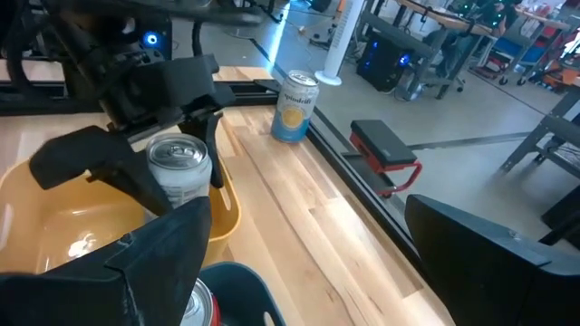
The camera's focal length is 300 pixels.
Input: A time-of-flight sensor at the camera times light round trips. Which gives the shorter round trip: the soda can at column 299, row 93 or the silver can at column 179, row 161?
Output: the silver can
Input: Does the silver can at column 179, row 161 fail to be nearer the camera than the soda can at column 299, row 93?
Output: no
Input: In an unmirrored copy of the camera image, which side of the soda can at column 299, row 93 would the silver can at column 179, row 161 appear on: left or right?
Output: left
